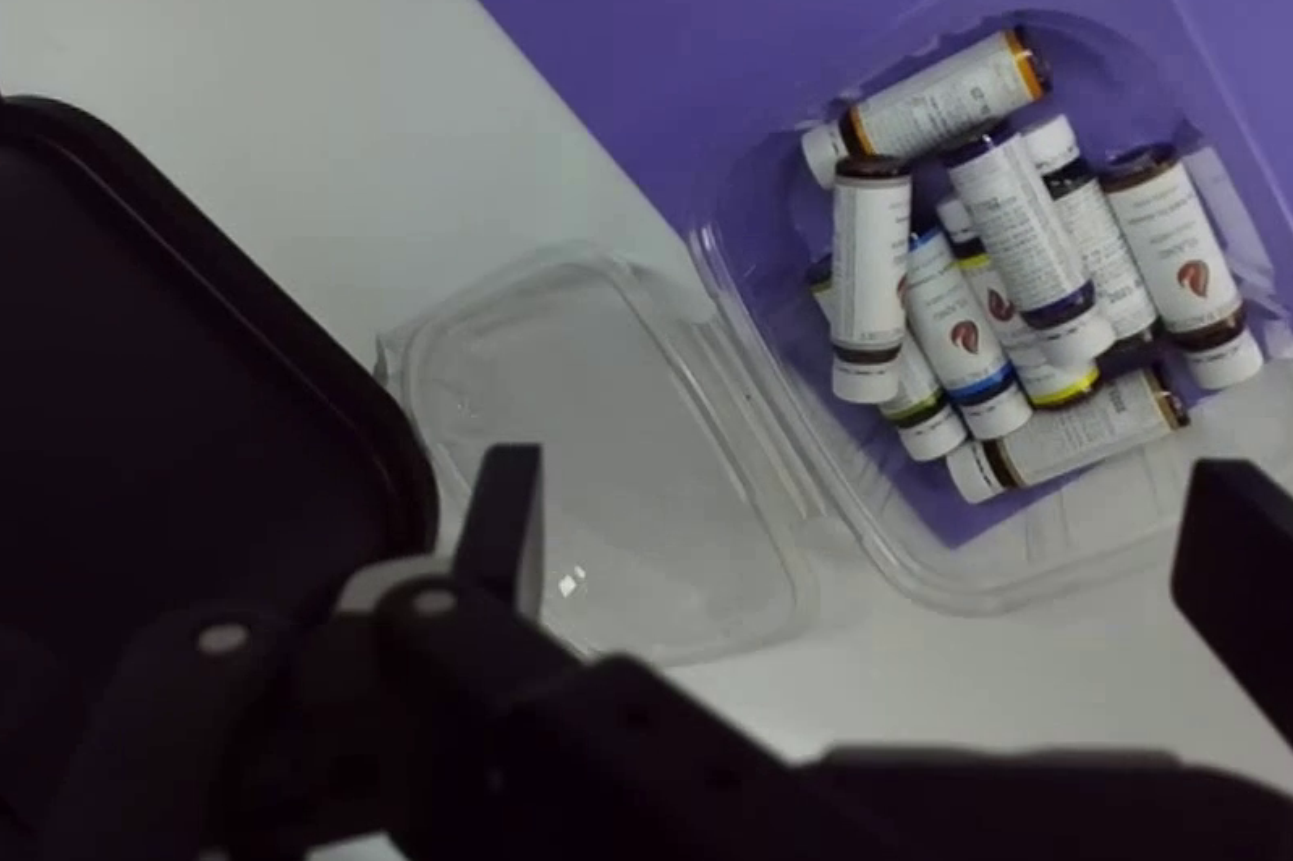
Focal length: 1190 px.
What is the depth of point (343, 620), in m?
0.12
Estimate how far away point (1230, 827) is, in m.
0.09
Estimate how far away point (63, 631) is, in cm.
34.5
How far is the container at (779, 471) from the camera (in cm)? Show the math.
Actual span ≈ 20.7 cm
Opposite edges: (753, 121), (1001, 610)
Apparent span = √((1001 - 753)² + (610 - 121)²) = 548 px
Depth = focal length × actual span / apparent span = 1190 × 20.7 / 548 = 45.0 cm
